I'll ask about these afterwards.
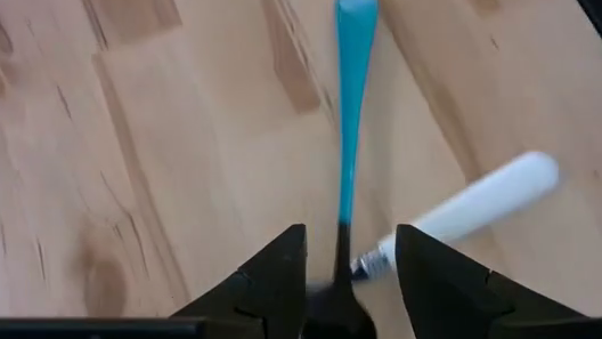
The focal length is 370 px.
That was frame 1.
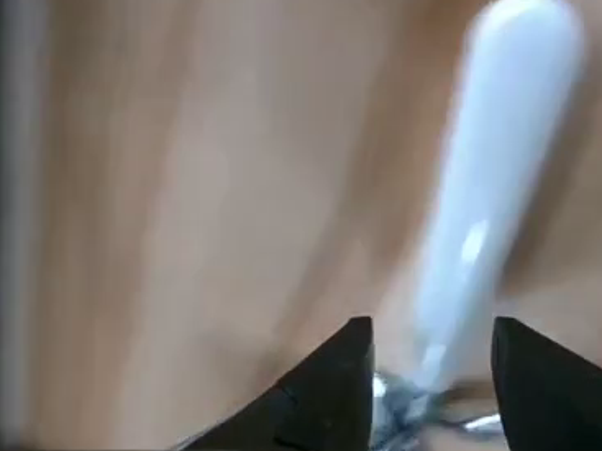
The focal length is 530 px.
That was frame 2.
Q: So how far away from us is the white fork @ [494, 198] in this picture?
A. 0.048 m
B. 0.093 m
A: B.
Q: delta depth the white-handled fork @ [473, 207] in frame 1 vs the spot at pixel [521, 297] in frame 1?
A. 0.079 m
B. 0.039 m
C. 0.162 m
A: A.
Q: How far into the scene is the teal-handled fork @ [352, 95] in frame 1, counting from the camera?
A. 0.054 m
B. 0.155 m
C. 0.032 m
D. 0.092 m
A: B.
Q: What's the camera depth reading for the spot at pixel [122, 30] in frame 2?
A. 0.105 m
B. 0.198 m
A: A.
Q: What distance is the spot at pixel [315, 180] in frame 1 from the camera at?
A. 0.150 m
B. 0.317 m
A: A.
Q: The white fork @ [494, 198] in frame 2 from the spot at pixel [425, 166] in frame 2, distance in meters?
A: 0.014 m
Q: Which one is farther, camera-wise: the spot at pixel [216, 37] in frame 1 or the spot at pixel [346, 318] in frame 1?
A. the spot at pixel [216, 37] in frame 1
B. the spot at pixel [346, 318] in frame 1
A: A.
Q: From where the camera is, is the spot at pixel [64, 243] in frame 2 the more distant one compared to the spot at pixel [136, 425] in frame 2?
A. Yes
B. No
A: B.
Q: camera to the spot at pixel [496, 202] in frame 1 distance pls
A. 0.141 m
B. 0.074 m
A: A.
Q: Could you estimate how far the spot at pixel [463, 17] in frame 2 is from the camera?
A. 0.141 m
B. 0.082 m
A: B.
